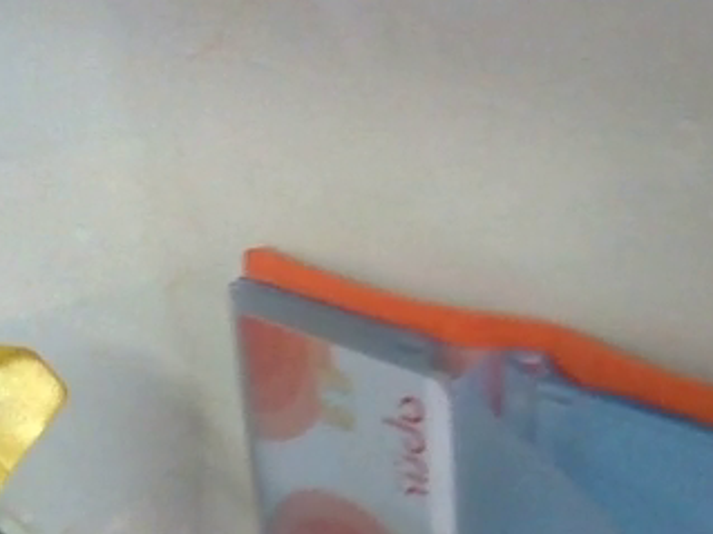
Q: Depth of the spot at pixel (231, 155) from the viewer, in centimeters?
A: It's about 17.9 cm away.
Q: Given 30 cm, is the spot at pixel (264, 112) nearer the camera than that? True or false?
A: True
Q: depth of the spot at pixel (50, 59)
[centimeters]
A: It's 22.4 cm away.
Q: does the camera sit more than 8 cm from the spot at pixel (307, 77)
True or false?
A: True
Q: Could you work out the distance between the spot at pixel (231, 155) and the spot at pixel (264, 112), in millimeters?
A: It's about 15 mm.
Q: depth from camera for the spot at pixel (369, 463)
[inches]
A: Looks like 6.5 in.
